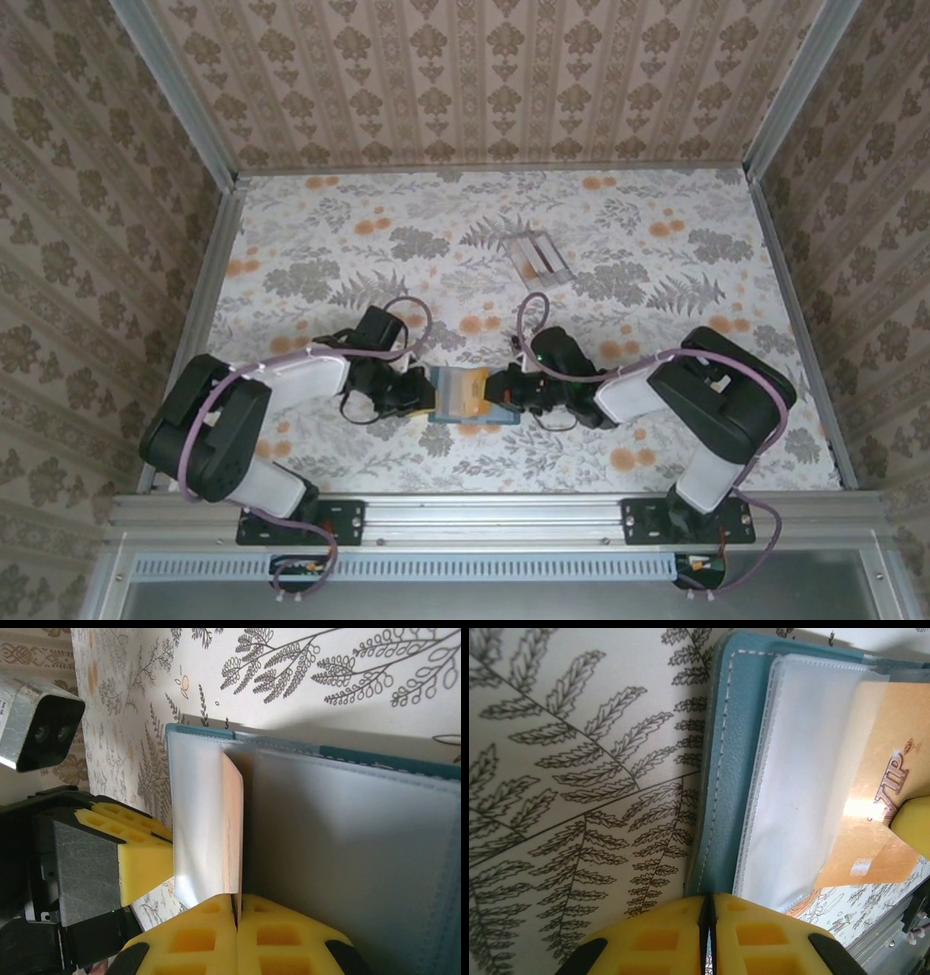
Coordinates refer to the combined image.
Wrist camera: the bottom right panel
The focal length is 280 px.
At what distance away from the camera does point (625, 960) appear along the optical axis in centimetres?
5.6

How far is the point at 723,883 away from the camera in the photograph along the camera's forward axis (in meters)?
0.091

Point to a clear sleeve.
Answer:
(800, 773)

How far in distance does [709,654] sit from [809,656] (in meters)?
0.026

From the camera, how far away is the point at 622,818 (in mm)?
66

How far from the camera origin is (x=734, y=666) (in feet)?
0.202

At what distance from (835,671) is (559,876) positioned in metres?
0.086

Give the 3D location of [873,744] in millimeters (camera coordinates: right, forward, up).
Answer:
(58, 94, 20)

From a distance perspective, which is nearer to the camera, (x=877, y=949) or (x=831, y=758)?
(x=831, y=758)

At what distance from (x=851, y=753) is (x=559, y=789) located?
8.7cm

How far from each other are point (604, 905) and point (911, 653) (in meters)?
0.140

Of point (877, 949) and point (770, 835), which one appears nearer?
point (770, 835)

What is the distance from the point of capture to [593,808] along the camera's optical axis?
0.061m

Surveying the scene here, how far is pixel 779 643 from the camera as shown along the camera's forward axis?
0.064 metres

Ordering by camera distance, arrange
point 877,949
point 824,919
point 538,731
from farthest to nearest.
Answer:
point 877,949
point 824,919
point 538,731

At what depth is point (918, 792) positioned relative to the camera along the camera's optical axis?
111 millimetres

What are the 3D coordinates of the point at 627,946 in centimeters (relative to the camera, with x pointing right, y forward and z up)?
(-1.6, 6.1, -3.2)

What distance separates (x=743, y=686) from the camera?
0.064m
